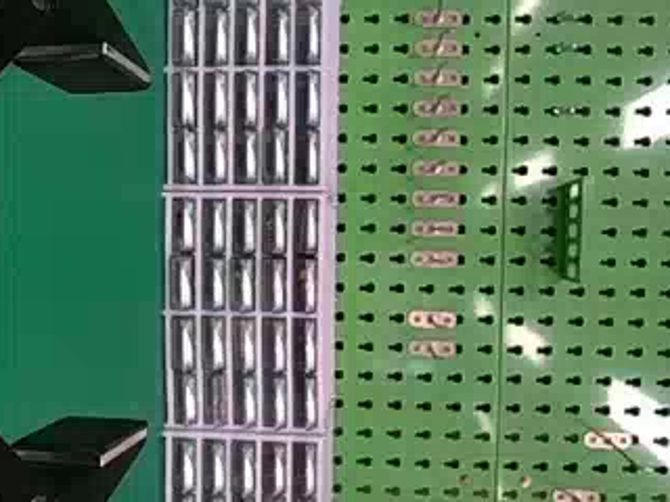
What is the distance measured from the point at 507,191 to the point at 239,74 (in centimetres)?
44.9

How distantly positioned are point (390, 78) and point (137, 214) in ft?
1.467

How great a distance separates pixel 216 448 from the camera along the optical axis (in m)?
0.623

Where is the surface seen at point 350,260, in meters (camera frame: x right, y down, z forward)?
(0.028, 0.016, 0.760)

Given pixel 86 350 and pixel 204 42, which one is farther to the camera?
pixel 204 42

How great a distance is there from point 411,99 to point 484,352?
44.1 centimetres

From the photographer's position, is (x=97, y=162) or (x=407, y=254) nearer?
(x=97, y=162)

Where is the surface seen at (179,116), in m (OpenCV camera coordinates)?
(-0.210, -0.183, 0.627)

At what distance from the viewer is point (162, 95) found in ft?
2.052

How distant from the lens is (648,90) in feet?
2.288

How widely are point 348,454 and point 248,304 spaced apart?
34.3 centimetres

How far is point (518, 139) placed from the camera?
0.749 metres

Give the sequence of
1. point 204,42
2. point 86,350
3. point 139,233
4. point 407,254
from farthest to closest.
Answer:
point 407,254
point 204,42
point 139,233
point 86,350

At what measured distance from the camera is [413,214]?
2.448 ft

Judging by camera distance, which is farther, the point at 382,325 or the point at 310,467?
the point at 382,325

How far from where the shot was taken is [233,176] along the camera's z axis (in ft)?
2.045

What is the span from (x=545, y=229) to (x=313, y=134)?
411 mm

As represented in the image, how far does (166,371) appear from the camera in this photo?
25.14 inches

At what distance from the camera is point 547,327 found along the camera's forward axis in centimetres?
72.4

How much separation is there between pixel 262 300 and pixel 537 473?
547mm

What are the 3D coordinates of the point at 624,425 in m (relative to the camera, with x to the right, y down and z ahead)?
(0.484, 0.292, 0.714)

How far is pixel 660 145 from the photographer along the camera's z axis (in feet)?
2.290

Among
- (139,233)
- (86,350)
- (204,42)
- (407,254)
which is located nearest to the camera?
(86,350)
